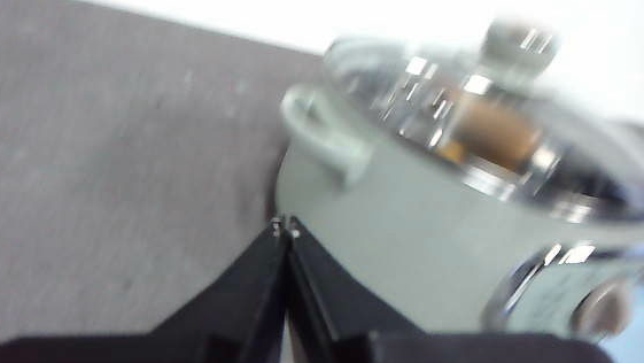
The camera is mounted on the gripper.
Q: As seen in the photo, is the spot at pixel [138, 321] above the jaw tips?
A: no
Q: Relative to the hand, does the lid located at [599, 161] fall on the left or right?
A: right
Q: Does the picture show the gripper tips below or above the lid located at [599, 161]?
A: below
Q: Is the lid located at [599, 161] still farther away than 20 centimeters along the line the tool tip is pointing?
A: yes
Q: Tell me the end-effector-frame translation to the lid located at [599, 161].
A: right: 23.9 centimeters, down: 9.1 centimeters and forward: 24.9 centimeters
